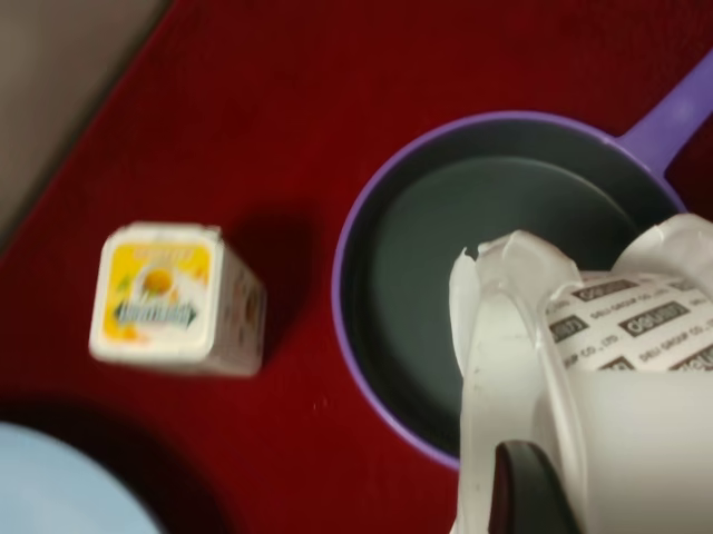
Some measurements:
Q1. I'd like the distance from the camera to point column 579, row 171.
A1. The camera is separated from point column 579, row 171 by 31.6cm.

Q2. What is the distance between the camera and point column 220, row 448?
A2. From the viewpoint of this photo, point column 220, row 448 is 30.6cm away.

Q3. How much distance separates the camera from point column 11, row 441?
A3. Point column 11, row 441 sits 29.2cm from the camera.

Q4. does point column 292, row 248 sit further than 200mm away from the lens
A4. yes

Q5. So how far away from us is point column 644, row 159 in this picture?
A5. Seen from the camera, point column 644, row 159 lies at a depth of 32.8cm.

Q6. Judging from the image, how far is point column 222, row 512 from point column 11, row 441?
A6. Point column 222, row 512 and point column 11, row 441 sit about 9.5cm from each other.

